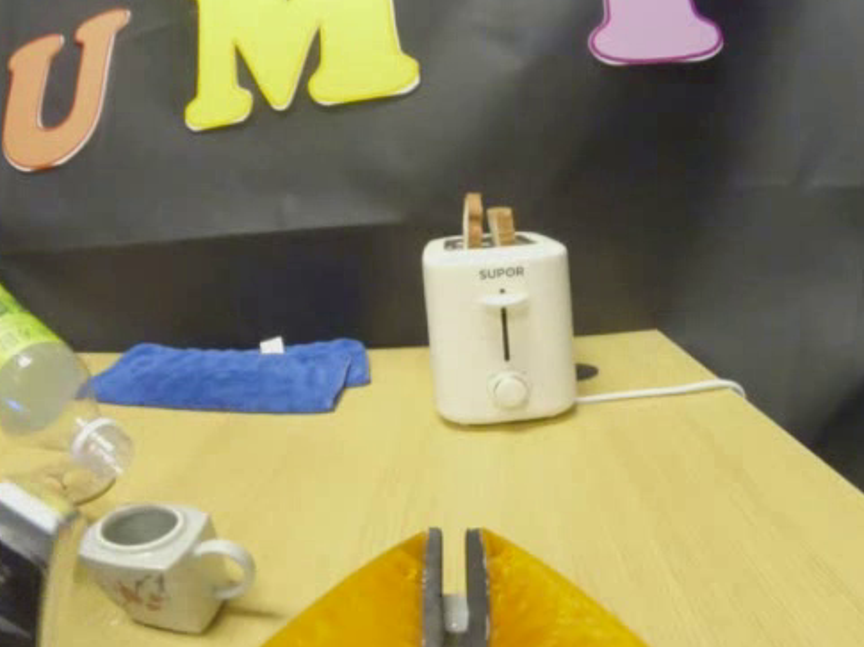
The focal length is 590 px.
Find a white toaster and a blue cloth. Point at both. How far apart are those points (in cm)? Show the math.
White toaster: at (501, 343), depth: about 48.4 cm
Blue cloth: at (161, 378), depth: about 64.3 cm
Difference across the image: about 39.4 cm
Depth difference = 64.3 - 48.4 = 15.9 cm
Distance = sqrt(difference across the image^2 + depth difference^2) = sqrt(39.4^2 + 15.9^2) = 42.5 cm
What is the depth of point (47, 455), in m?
0.45
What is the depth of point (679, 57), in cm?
57.3
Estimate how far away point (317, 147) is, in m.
0.72
